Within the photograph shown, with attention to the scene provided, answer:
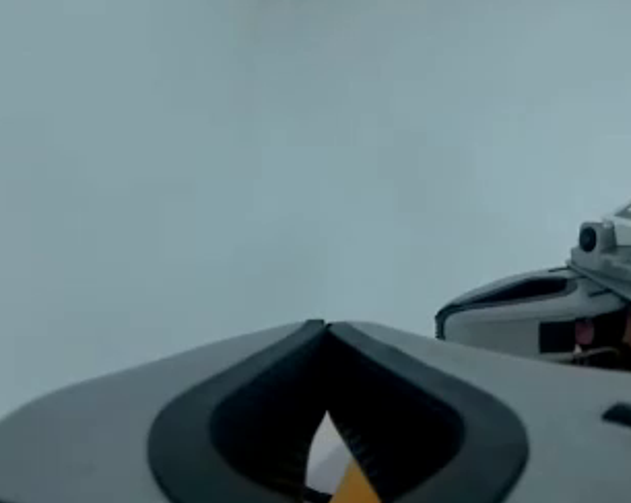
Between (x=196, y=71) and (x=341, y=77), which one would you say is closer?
(x=196, y=71)

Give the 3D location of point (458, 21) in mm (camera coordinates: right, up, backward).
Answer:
(562, 863, -914)

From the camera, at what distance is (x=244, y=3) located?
1060mm

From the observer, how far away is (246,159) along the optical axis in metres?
1.24

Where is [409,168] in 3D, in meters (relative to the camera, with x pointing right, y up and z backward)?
(0.333, 0.287, -1.038)

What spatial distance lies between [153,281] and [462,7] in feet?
5.07

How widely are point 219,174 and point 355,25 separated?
2.766 ft

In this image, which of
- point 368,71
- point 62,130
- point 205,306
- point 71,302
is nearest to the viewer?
point 62,130

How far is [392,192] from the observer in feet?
3.50

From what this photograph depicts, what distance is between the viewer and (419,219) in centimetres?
104.5

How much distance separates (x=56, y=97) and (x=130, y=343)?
76.3 centimetres

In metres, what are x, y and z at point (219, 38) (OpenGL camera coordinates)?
(-0.391, 0.818, -1.004)

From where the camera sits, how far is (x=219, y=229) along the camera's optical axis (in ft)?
4.13

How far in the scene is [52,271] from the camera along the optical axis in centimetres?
67.9

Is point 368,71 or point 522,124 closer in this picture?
point 522,124

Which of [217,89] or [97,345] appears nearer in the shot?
[97,345]

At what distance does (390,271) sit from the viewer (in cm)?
109.4

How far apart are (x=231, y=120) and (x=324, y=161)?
0.44 metres

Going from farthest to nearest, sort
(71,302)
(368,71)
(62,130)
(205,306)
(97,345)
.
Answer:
(205,306) → (368,71) → (97,345) → (71,302) → (62,130)

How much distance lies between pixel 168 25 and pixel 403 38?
874 mm

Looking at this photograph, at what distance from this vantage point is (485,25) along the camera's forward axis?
2.895ft

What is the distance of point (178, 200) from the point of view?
3.404 feet

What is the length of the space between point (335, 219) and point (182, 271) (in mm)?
596
